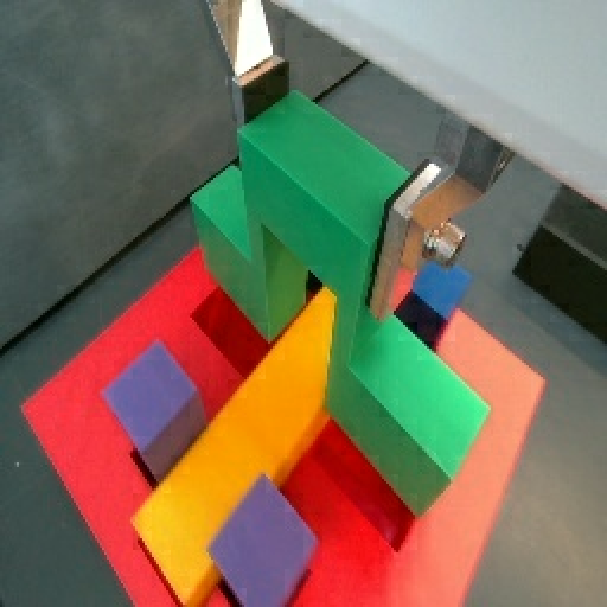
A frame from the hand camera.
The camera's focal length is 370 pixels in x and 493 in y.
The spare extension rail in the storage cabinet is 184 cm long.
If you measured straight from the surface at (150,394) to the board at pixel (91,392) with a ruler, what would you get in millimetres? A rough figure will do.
82
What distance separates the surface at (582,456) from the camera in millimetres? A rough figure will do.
274
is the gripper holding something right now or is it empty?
It's holding the green piece between its fingers.
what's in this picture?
A gripper holds a green stepped piece over a red slotted base that also has a yellow bar and some purple and blue blocks on it.
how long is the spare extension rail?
184 cm
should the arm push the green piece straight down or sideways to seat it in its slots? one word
Down
